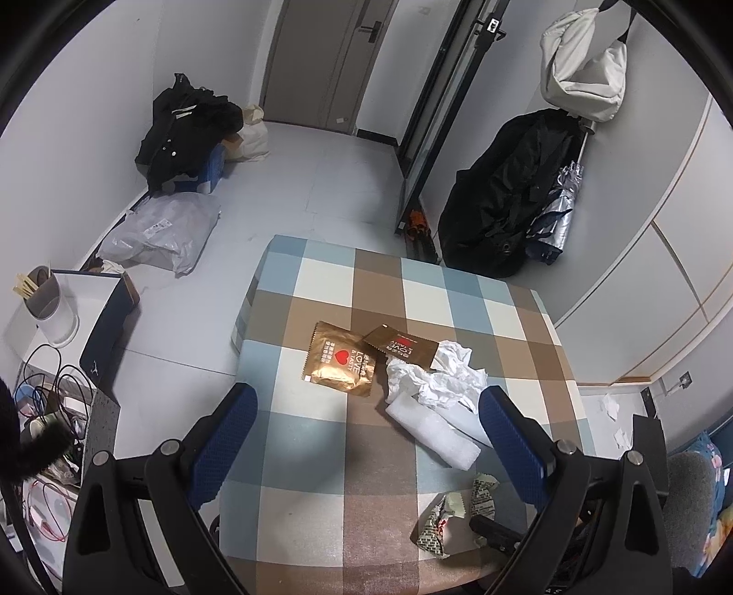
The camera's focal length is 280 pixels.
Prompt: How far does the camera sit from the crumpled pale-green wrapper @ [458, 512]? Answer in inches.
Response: roughly 7.4 in

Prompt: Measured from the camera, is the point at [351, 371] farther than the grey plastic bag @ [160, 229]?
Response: no

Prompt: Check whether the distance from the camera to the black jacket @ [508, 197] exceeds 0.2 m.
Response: yes

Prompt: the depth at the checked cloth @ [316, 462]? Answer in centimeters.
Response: roughly 19.1 cm

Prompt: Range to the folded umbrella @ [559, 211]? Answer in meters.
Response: roughly 0.402 m

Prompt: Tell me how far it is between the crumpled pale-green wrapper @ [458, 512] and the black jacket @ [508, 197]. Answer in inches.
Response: roughly 20.4 in

